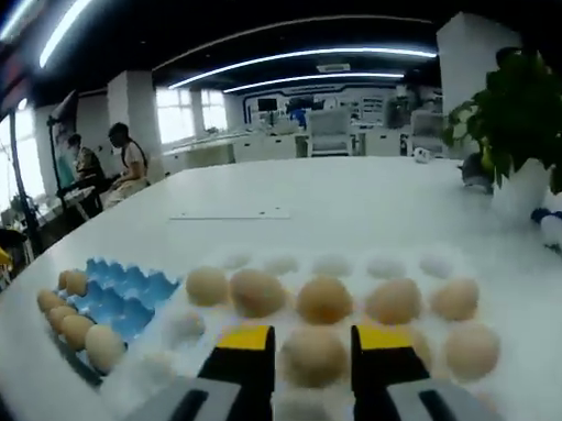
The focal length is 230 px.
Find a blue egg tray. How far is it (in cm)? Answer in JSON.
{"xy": [123, 298], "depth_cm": 17.1}
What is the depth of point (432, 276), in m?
0.188
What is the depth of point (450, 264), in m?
0.200
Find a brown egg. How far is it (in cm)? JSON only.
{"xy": [323, 298], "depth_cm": 15.9}
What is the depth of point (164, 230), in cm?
39.2
